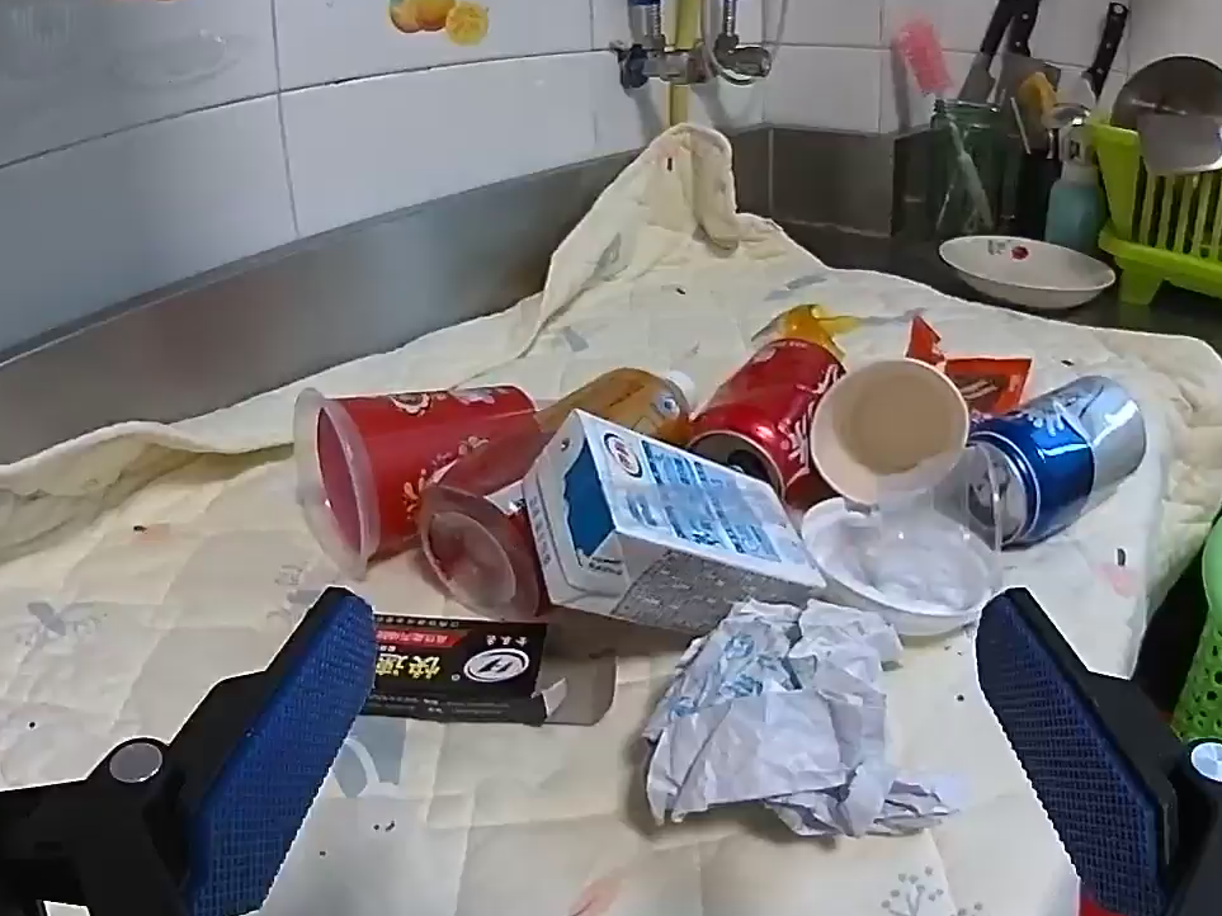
Input: Would sliding the blue can at <1052, 454> rightward in the image start closing the horizontal gap to the crumpled paper ball?
Output: no
Input: With x counting up from the image's left edge, would assigning the red can at <767, 416>'s x to the blue can at <1052, 454> by mistake give an x that is too small or too large?
Output: too small
Input: Cutting away the image from the bottom up, is the crumpled paper ball gone before the blue can at <1052, 454>?
Output: yes
